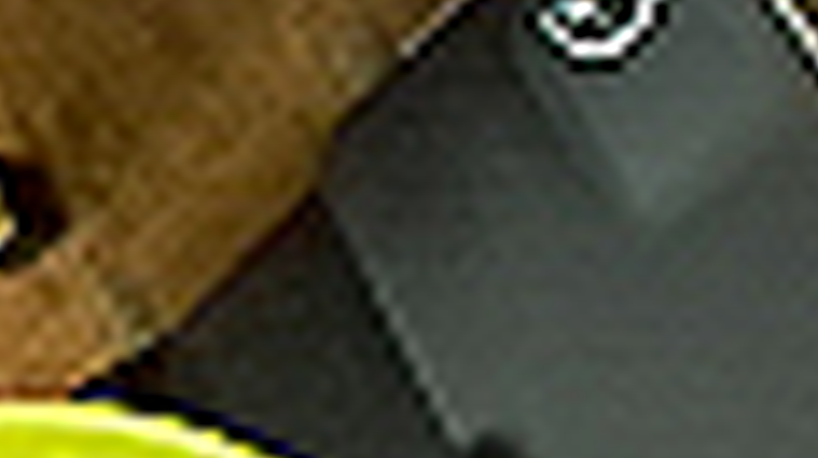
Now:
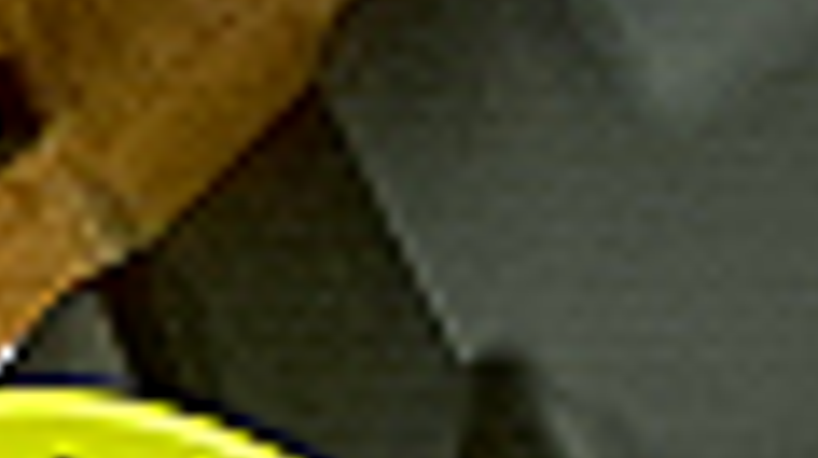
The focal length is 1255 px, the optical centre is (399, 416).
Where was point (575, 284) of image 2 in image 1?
[560, 374]
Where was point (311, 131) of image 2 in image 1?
[315, 229]
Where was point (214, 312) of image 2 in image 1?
[226, 402]
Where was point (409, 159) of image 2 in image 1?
[403, 259]
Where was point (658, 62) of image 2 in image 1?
[631, 168]
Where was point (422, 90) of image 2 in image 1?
[415, 194]
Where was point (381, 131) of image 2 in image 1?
[378, 233]
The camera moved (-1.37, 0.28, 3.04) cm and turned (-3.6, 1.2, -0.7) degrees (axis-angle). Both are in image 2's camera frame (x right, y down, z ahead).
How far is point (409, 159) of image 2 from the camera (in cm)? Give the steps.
In image 1: (403, 259)
Lens distortion: small
Without the rotation = (403, 259) rotated by (3.6, -1.2, 0.7) degrees = (379, 178)
Parallax in x = 379 − 409 = -30 px
Pixels from centre = 379 − 399 = -20 px
Depth = (focal length × move right − pixels from centre × move ahead) ÷ parallax = (1255 × (-1.37) − (-20) × 3.04) ÷ (-30) = (-1719.35 − (-60.8)) ÷ (-30) = -1658.55 ÷ (-30) = 55.3 cm
